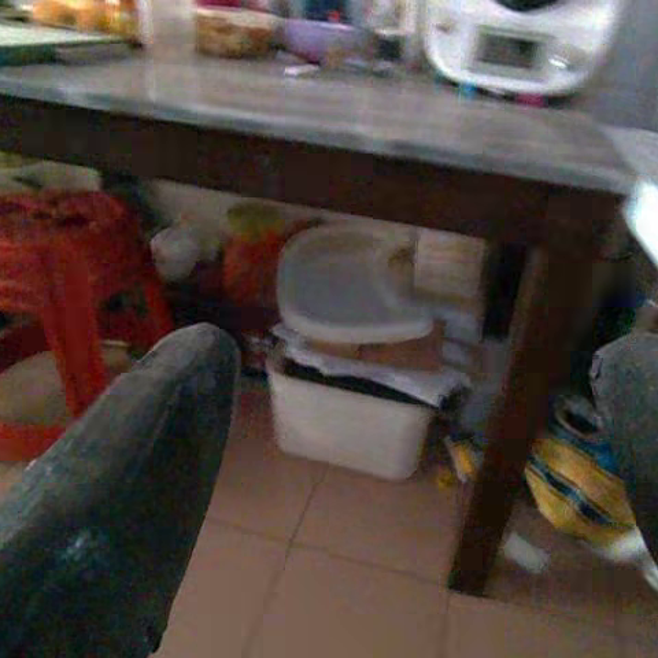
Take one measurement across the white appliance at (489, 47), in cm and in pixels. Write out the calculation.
Actual span ≈ 26.6 cm
Edge pixels: (425, 47), (609, 47)
Span in pixels = 609 - 425 = 184 px
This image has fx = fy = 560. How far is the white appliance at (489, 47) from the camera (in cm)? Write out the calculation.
Depth = focal length · actual span / span in pixels = 560 · 26.6 / 184 = 81.0 cm
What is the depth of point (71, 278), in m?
0.803
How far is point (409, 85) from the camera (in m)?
0.831
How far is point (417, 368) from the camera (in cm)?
94.7
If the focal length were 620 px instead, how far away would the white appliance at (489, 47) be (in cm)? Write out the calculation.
Depth = focal length · actual span / span in pixels = 620 · 26.6 / 184 = 89.6 cm
